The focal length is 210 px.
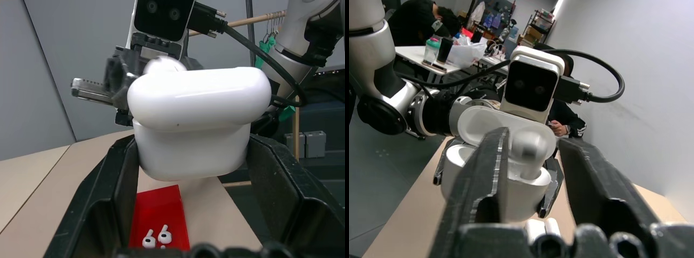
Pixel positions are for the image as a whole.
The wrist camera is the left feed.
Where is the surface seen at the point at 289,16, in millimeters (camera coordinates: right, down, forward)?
(141, -138, 248)

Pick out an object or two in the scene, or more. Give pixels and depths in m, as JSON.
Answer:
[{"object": "case", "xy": [196, 123], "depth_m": 0.073}]

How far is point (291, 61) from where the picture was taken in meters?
0.261

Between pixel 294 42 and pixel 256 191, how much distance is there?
0.240 m

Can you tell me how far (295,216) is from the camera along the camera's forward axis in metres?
0.061

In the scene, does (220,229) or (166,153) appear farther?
(220,229)

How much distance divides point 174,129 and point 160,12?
0.374 feet

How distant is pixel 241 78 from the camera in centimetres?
7.0

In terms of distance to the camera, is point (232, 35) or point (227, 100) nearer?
point (227, 100)

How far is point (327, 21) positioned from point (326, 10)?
12mm

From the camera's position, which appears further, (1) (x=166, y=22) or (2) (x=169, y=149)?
(1) (x=166, y=22)

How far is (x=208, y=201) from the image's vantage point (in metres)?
0.321

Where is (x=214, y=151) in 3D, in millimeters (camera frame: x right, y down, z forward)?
(18, 9, 90)

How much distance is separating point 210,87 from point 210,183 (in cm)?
31.6

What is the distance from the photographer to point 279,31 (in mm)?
267

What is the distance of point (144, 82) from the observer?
0.072m

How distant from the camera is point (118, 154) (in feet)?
0.260

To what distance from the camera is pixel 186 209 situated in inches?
12.37
